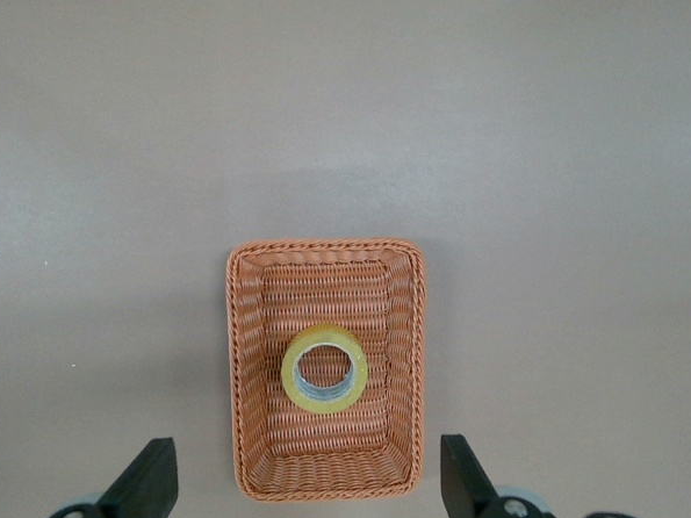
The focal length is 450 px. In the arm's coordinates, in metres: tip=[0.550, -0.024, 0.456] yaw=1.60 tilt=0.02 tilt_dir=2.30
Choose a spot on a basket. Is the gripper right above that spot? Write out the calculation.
Basket: at (247, 347)
Going straight down, the gripper lands at: (322, 290)
Error right in the image ~ -0.097 m
Error up in the image ~ -0.068 m
Image right, in the arm's axes = (cos(yaw), sin(yaw)) = (cos(1.60), sin(1.60)) = (-0.029, 1.000)
Image up, in the arm's axes = (-sin(yaw), cos(yaw)) = (-1.000, -0.029)
Move = error right * image right + error up * image up = -0.097 * (-0.029, 1.000) + (-0.068) * (-1.000, -0.029) = (0.071, -0.095) m
Goal = tip + move = (0.550, -0.024) + (0.071, -0.095) = (0.621, -0.119) m
Length of the move = sqrt(0.071**2 + (-0.095)**2) = 0.119 m
Lined up (within 0.02 m)? 0.119 >= 0.02, so no
